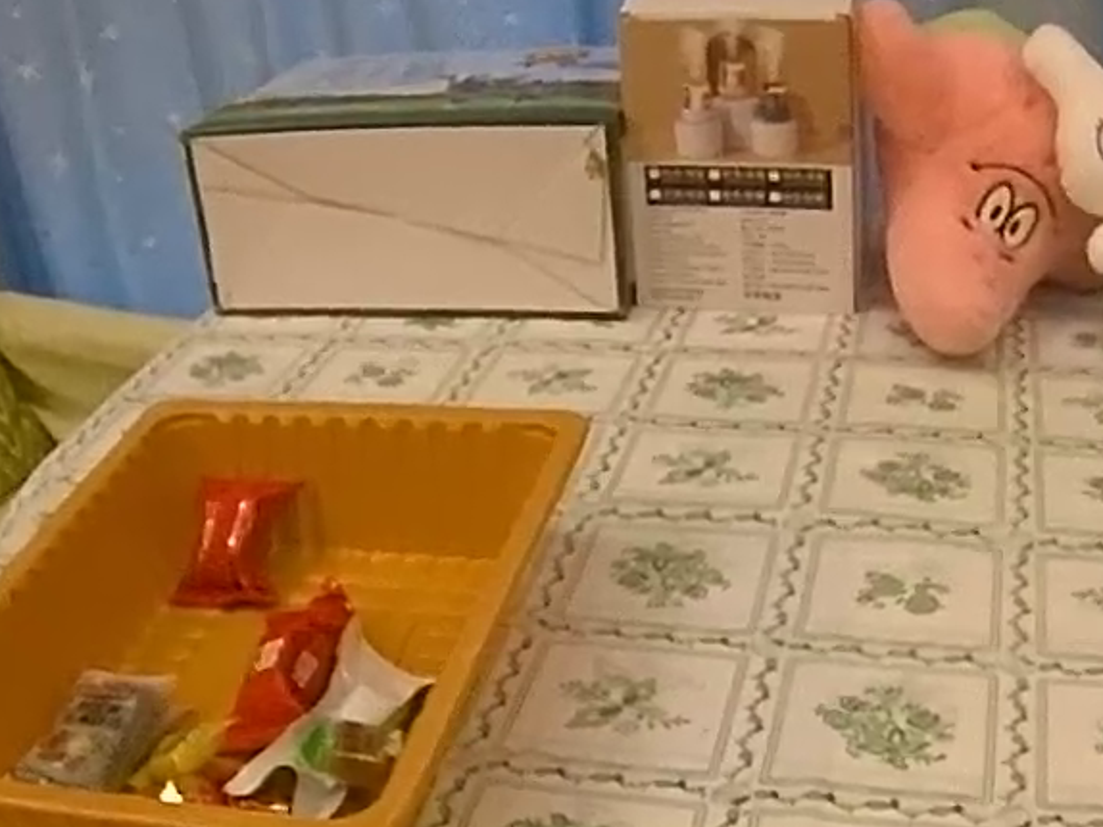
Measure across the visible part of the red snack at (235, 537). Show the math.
Real size ≈ 5.7 cm
Opposite edges: (221, 606), (248, 480)
Size in the image = √((248 − 221)² + (606 − 480)²) = 129 px
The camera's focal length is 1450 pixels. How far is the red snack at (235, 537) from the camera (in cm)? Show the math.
Distance from the camera = focal length × real size ÷ size in the image = 1450 × 5.7 ÷ 129 = 64.1 cm
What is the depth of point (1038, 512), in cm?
63.1
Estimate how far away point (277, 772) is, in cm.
49.8
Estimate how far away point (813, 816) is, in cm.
49.4
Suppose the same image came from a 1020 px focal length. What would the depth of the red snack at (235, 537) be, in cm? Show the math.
Distance from the camera = focal length × real size ÷ size in the image = 1020 × 5.7 ÷ 129 = 45.1 cm
